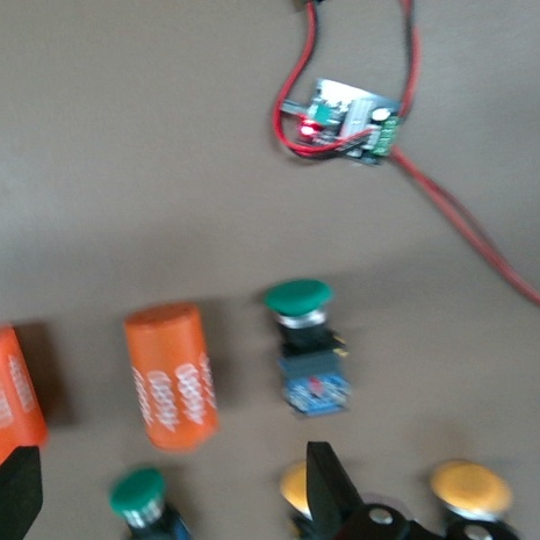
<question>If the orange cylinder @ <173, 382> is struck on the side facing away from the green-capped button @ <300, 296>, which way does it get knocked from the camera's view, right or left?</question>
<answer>Right.</answer>
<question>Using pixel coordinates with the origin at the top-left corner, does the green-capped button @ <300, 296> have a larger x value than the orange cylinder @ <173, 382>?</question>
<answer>Yes.</answer>
